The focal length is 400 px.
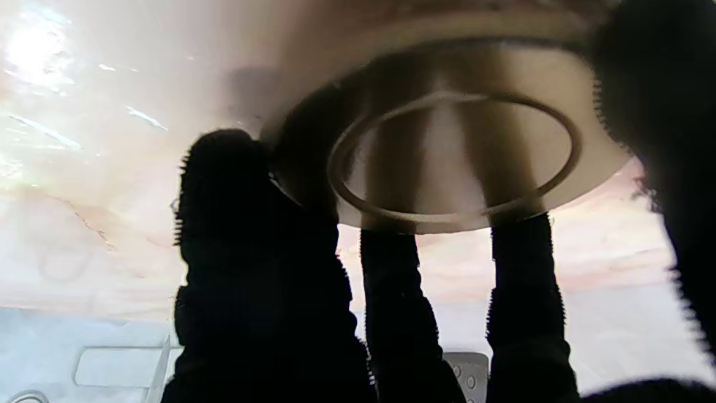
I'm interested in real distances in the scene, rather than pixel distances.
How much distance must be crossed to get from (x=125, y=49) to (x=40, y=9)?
1.5 cm

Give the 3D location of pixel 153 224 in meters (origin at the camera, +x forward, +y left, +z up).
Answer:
(0.190, 0.091, -0.011)

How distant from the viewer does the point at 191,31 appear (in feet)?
0.299

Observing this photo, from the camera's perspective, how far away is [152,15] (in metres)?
0.088

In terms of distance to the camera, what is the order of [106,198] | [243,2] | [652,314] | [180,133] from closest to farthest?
1. [243,2]
2. [180,133]
3. [106,198]
4. [652,314]

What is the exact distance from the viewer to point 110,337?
0.621m

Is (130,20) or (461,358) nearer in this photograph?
(130,20)

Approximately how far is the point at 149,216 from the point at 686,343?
0.428m

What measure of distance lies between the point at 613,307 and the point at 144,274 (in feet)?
1.324

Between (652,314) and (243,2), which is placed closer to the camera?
(243,2)

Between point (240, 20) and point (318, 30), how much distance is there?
0.63 inches

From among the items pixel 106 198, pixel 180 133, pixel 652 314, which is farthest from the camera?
pixel 652 314

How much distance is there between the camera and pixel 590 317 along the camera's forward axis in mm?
372

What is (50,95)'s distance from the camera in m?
0.112

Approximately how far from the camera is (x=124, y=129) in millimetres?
125

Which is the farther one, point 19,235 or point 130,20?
point 19,235

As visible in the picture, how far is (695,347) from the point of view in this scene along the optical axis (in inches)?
12.66

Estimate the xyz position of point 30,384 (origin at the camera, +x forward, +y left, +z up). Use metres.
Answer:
(0.622, 0.479, -0.270)

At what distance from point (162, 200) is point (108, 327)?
22.82 inches

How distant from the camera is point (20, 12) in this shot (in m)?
0.089

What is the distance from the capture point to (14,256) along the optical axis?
9.11 inches

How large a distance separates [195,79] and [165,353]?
0.590 meters

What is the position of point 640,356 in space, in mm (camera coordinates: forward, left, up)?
(338, -260, -143)
